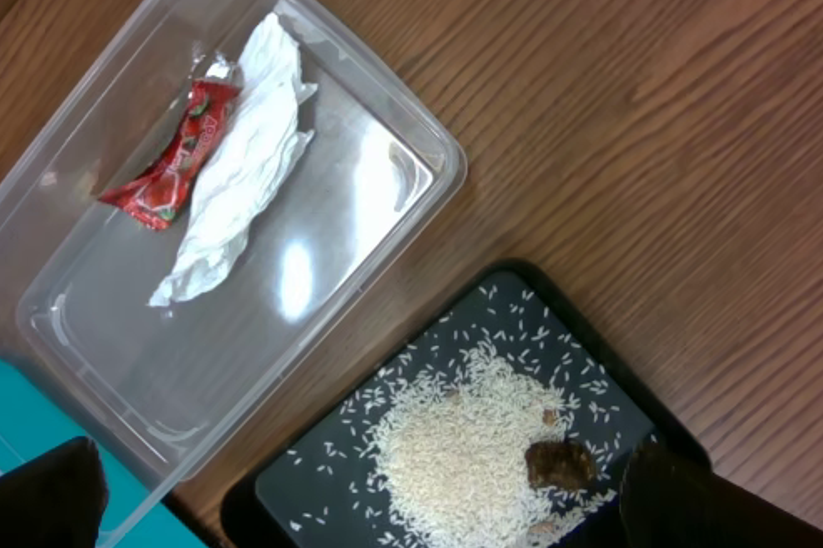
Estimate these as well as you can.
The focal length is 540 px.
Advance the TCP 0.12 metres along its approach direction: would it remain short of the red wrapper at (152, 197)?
Yes
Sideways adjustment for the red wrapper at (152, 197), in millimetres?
left: 146
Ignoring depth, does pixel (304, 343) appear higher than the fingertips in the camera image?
Yes
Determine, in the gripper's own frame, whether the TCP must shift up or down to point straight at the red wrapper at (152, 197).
down
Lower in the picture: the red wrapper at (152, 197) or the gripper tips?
The gripper tips
